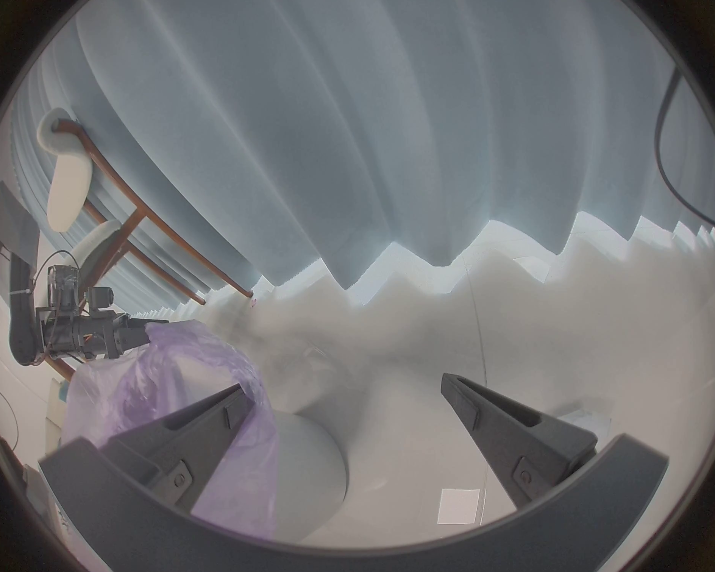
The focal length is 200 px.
Guess how far pixel (275, 279) is from the lens. In cm, please. Leave out the unit.
47.3

Measure the straight-line distance from pixel (372, 141) to pixel (237, 298). In cm, please. Leave out the unit.
62.0

So how far away from us is pixel (237, 298) in this picture (cm)? Leave out the unit.
60.6

Compare the depth of pixel (489, 169) and pixel (202, 228). Which is farther?
pixel (202, 228)

How far is pixel (352, 348) away from pixel (275, 279) (cm)? Leave out the unit.
27.0

Range to pixel (372, 141) (cm)? Leave out the unit.
22.2

What distance separates pixel (427, 322) from the camera (cm)? Leave out the unit.
30.7

